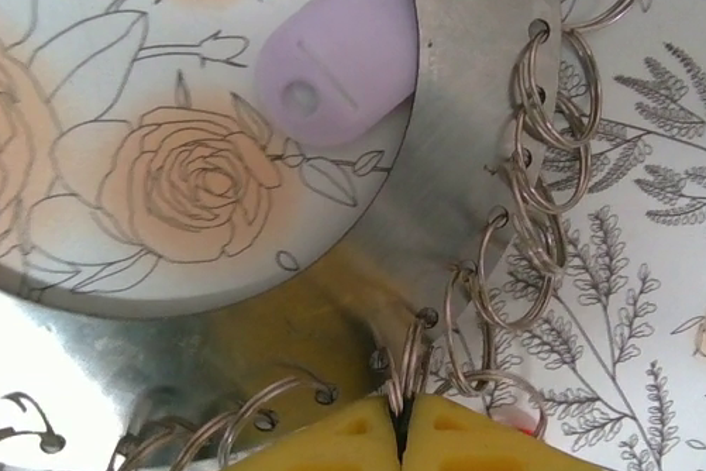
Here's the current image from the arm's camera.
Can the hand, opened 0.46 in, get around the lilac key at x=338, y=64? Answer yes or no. No.
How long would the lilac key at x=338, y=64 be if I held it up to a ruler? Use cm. 3.3 cm.
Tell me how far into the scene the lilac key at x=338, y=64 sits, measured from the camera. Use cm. 9.5 cm.
